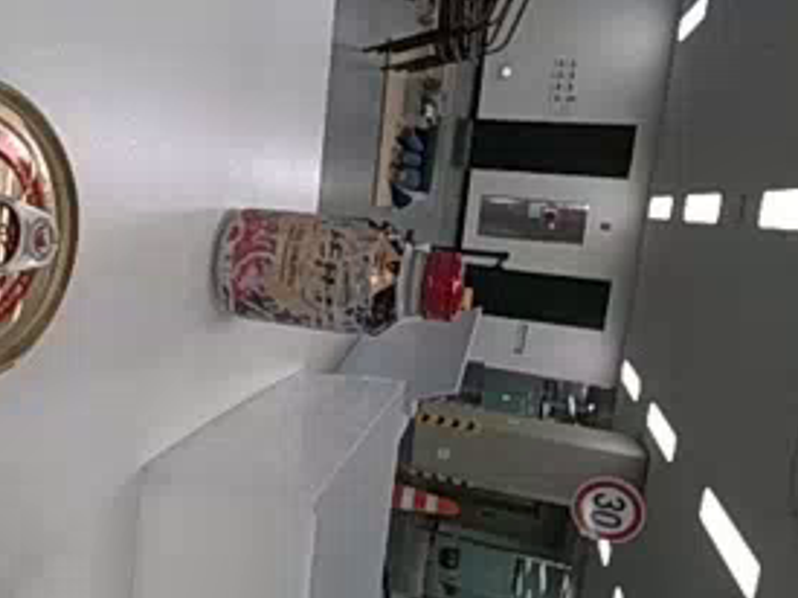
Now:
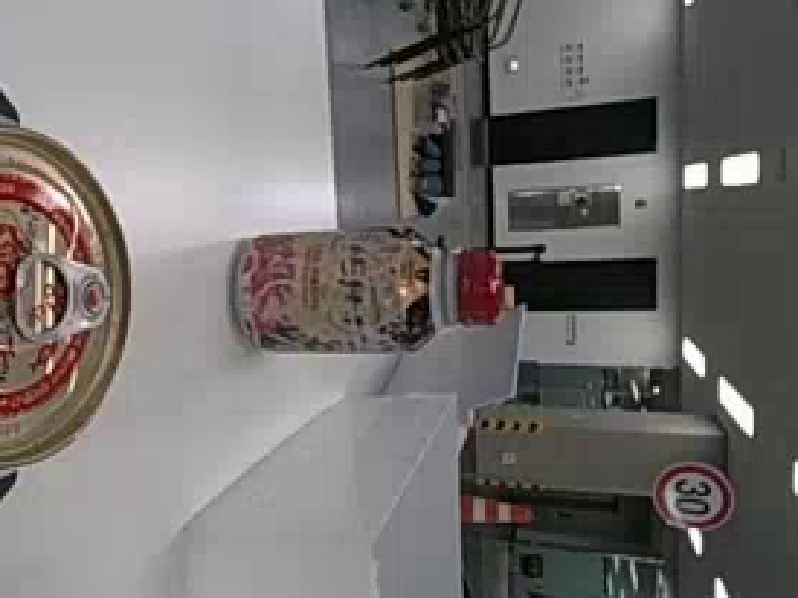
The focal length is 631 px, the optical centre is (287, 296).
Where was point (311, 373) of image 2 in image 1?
[277, 343]
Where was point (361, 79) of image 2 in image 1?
[357, 63]
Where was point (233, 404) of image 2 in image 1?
[201, 362]
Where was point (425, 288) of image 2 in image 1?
[393, 280]
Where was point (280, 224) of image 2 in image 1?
[264, 200]
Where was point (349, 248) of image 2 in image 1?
[330, 232]
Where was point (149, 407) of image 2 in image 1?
[128, 353]
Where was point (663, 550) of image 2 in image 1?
[573, 557]
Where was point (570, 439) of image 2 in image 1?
[503, 443]
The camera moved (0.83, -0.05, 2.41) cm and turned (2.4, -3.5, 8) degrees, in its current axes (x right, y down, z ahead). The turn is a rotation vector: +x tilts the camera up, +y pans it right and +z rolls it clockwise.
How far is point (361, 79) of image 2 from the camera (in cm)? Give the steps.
In image 1: (357, 63)
Lens distortion: small
With the camera's turn undone = (357, 63) rotated by (-2.4, 3.5, -8) degrees = (364, 81)
Disparity in x = 364 − 361 = 3 px, too small to triangulate
Depth by eye ≈ 374.9 cm
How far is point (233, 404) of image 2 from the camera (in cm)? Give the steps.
In image 1: (201, 362)
Lens distortion: small
With the camera's turn undone = (201, 362) rotated by (-2.4, 3.5, -8) degrees = (251, 397)
Disparity in x = 251 − 233 = 18 px
Pixels from centre = 251 − 287 = -36 px
Depth = (focal length × move right − pixels from centre × move ahead) ÷ disparity = (631 × 0.83 − (-36) × 2.41) ÷ 18 = (523.73 − (-86.76)) ÷ 18 = 610.49 ÷ 18 = 33.9 cm
